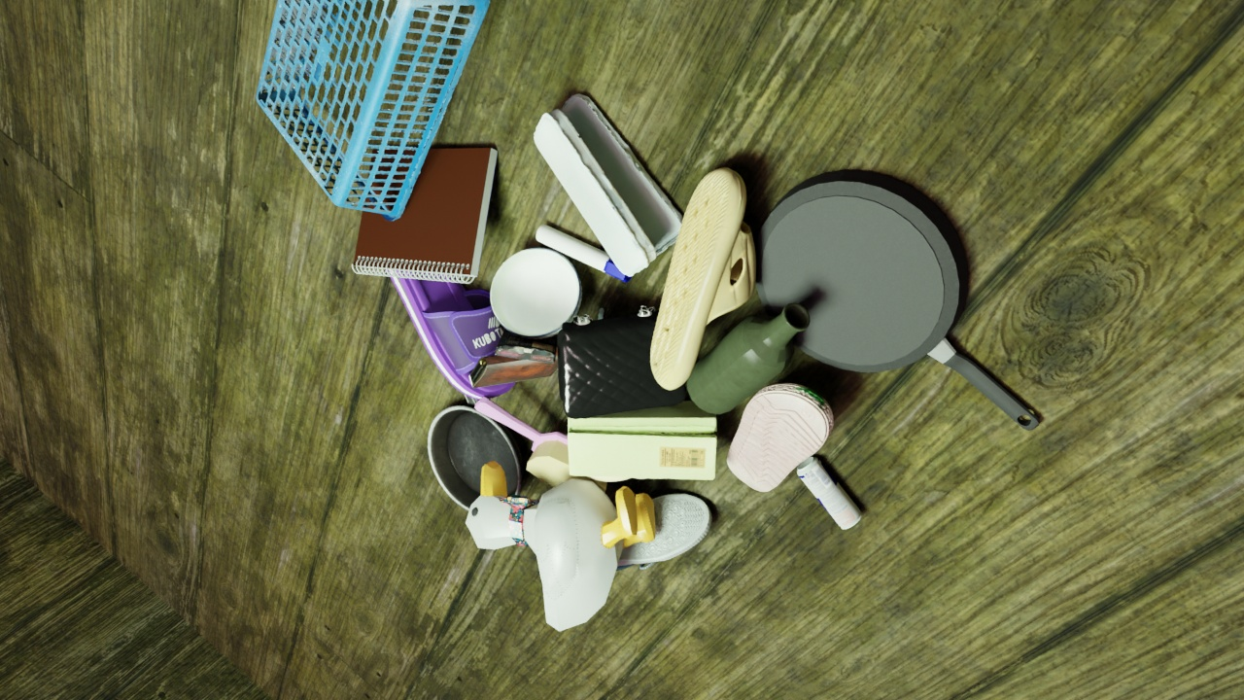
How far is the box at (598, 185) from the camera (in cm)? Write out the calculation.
Edge pixels: (551, 110), (655, 259)
True size across the line of sight ≈ 21.0 cm
Apparent size = √((655 − 551)² + (259 − 110)²) = 182 px
Focal length ≈ 890 px
Depth = focal length × true size ÷ apparent size = 890 × 21.0 ÷ 182 = 102.7 cm
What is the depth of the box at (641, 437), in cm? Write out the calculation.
Edge pixels: (567, 443), (717, 441)
True size across the line of sight ≈ 19.0 cm
Apparent size = √((717 − 567)² + (443 − 441)²) = 150 px
Depth = focal length × true size ÷ apparent size = 890 × 19.0 ÷ 150 = 112.7 cm
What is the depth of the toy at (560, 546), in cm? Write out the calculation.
Edge pixels: (470, 505), (652, 540)
True size across the line of sight ≈ 25.5 cm
Apparent size = √((652 − 470)² + (540 − 505)²) = 185 px
Depth = focal length × true size ÷ apparent size = 890 × 25.5 ÷ 185 = 122.7 cm
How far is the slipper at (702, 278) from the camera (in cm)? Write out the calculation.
Edge pixels: (728, 168), (672, 390)
True size across the line of sight ≈ 25.6 cm
Apparent size = √((728 − 672)² + (390 − 168)²) = 229 px
Depth = focal length × true size ÷ apparent size = 890 × 25.6 ÷ 229 = 99.5 cm
